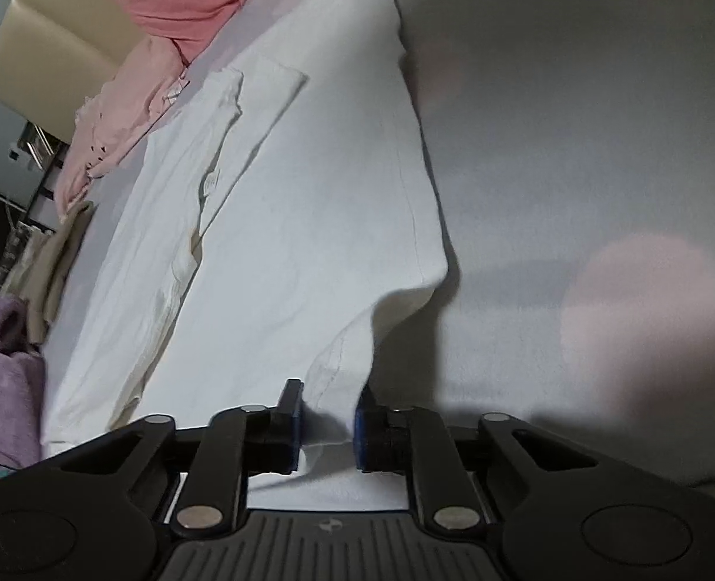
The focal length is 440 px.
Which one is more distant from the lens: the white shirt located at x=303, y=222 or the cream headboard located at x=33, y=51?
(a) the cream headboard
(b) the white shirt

a

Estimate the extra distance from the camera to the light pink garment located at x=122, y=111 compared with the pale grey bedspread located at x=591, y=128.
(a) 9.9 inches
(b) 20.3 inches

b

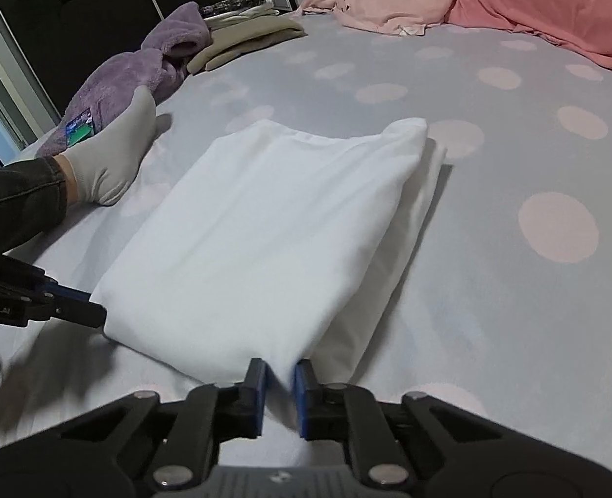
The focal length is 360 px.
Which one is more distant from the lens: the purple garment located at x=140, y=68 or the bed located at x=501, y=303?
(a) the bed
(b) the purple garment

b

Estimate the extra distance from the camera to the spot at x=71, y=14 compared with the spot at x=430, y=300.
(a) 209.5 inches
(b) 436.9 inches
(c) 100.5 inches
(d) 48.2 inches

d

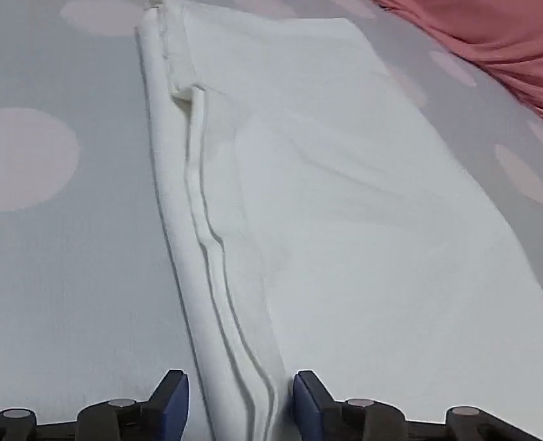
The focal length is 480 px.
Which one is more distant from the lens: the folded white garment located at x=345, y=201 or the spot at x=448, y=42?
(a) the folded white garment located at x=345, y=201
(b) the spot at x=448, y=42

b

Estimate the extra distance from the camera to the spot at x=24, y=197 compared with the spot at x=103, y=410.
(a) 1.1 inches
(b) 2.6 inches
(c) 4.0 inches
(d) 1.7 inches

c

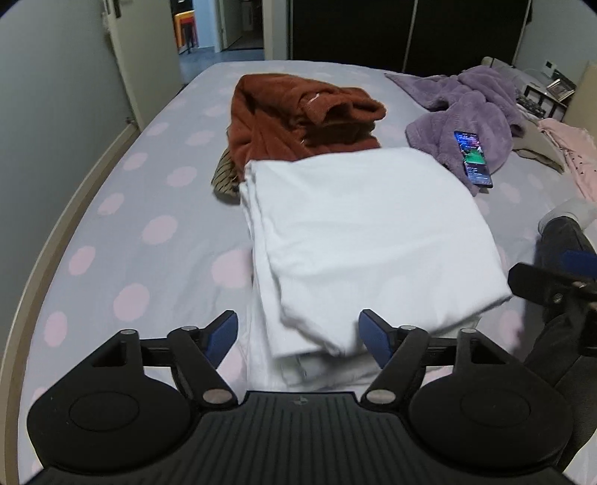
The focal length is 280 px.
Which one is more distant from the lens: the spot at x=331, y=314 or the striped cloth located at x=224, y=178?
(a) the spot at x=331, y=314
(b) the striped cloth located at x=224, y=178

b

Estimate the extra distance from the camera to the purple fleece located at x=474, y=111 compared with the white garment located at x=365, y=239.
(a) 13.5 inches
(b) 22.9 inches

a

